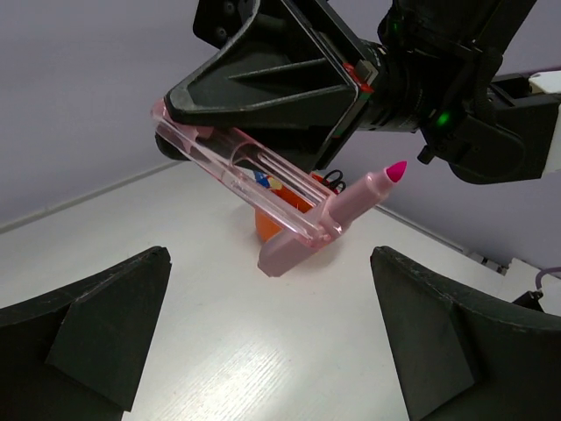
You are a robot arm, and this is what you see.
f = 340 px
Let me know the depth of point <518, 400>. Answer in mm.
61 mm
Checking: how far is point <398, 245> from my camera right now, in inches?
26.1 in
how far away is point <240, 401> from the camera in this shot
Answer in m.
0.404 m
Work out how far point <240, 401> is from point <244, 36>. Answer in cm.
39.1 cm
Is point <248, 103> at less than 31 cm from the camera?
Yes
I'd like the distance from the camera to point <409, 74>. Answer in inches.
8.7 in
